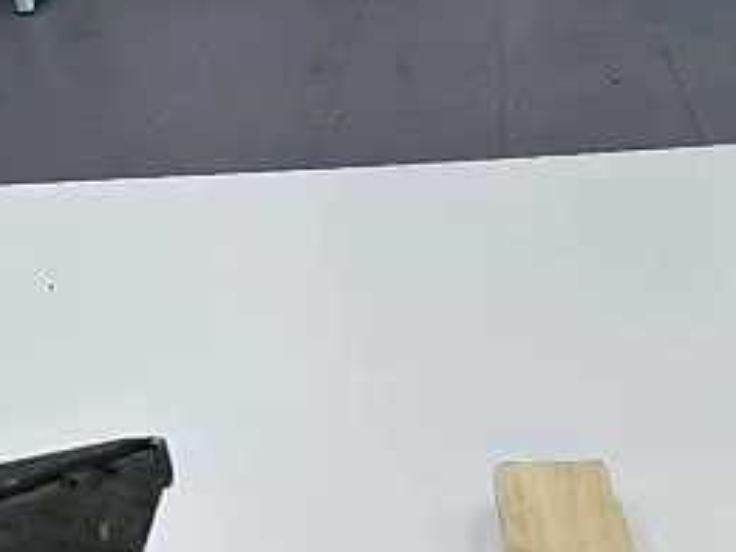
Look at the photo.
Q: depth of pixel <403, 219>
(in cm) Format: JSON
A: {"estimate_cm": 44.3}
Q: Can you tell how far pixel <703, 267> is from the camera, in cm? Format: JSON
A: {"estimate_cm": 36.7}
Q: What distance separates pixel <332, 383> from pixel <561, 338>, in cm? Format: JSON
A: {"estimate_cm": 9.4}
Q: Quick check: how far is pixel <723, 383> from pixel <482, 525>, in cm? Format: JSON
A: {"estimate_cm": 11.1}
